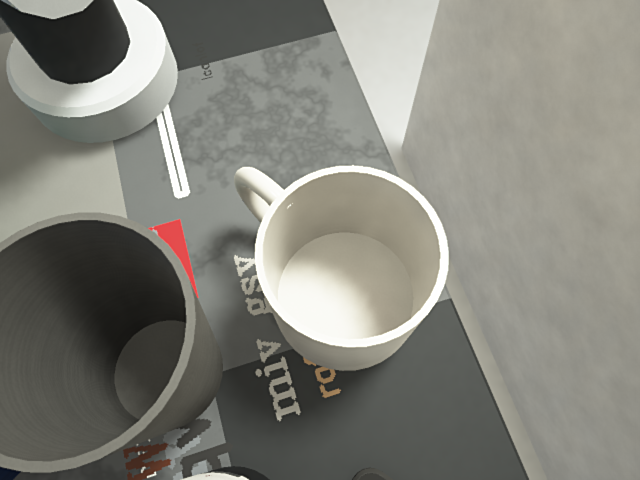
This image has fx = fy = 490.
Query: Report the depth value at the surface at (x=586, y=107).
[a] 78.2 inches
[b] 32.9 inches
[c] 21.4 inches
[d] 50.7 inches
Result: c
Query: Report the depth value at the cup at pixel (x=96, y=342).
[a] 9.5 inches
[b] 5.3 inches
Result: a
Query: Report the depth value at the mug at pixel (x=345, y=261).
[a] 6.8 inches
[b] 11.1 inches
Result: b
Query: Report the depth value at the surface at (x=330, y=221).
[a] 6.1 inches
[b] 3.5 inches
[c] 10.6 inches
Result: c
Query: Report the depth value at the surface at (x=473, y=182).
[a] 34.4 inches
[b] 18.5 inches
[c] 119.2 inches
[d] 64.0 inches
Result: a
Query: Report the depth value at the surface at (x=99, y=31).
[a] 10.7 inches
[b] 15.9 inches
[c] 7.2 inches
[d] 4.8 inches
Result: a
